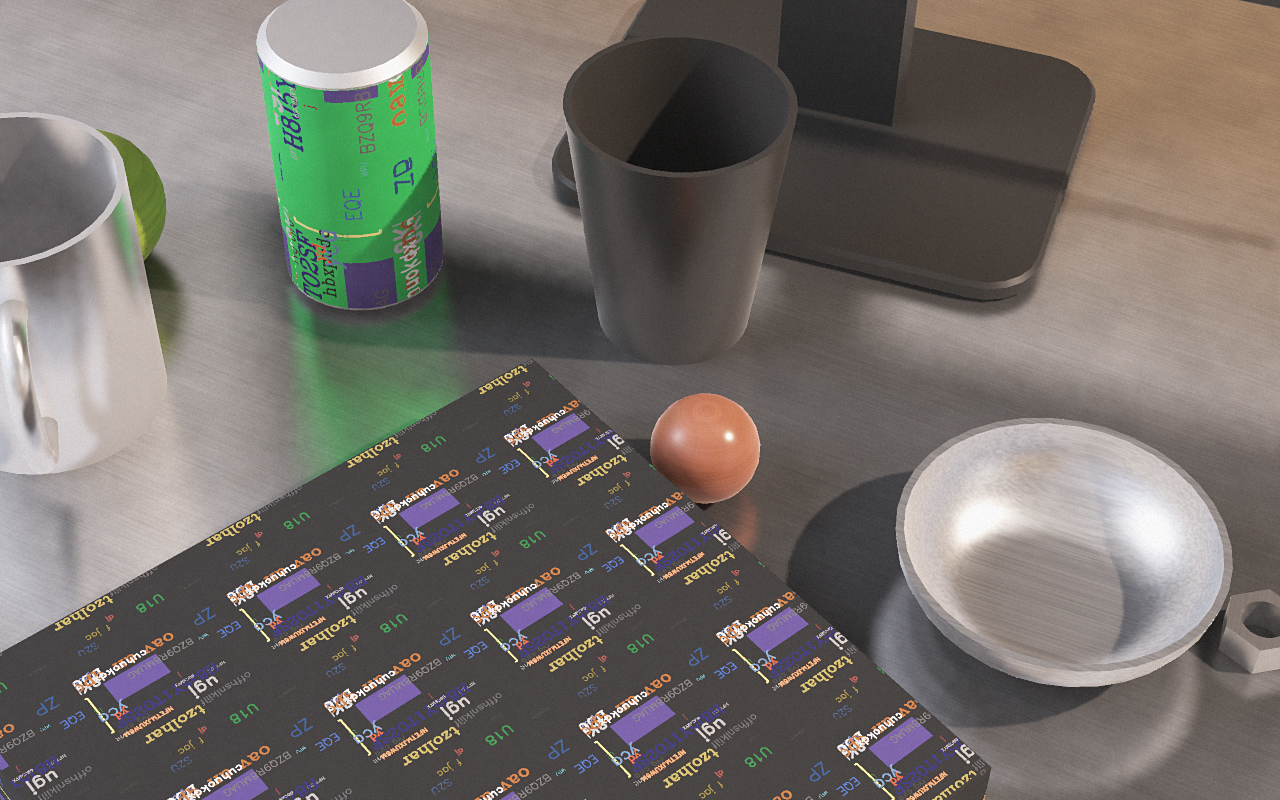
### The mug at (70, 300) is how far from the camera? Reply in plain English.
The camera is 77 cm from the mug at (70, 300).

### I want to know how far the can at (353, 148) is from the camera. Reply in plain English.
The camera is 83 cm from the can at (353, 148).

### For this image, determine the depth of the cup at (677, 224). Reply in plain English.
It's 81 cm away.

